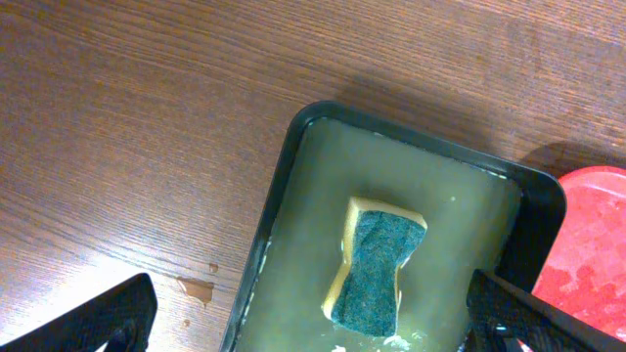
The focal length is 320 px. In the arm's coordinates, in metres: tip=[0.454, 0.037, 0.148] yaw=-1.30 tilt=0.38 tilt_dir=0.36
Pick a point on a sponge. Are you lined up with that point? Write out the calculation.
Sponge: at (385, 229)
Spot straight below the gripper: (319, 205)
Gap right in the picture ~ 0.046 m
Gap up in the picture ~ -0.011 m
Picture right, in the arm's axes = (cos(yaw), sin(yaw)) = (cos(-1.30), sin(-1.30)) = (0.267, -0.964)
Picture up, in the arm's axes = (-sin(yaw), cos(yaw)) = (0.964, 0.267)
Move = gap right * picture right + gap up * picture up = 0.046 * (0.267, -0.964) + (-0.011) * (0.964, 0.267) = (0.002, -0.047) m
Target = tip + move = (0.454, 0.037) + (0.002, -0.047) = (0.456, -0.010) m
Length of the move = sqrt(0.002**2 + (-0.047)**2) = 0.047 m
Lined up (within 0.02 m)? 0.047 >= 0.02, so no
